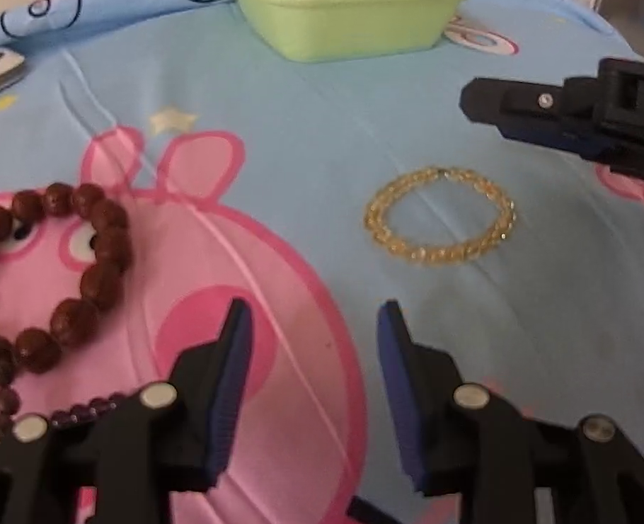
nearest to cam (the point at (94, 40)|the point at (545, 89)) - The point at (545, 89)
light green basin visible - Yep
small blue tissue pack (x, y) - Small blue tissue pack not found
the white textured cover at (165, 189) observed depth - Not found
distance camera to the blue cartoon blanket at (307, 133) - 0.226m
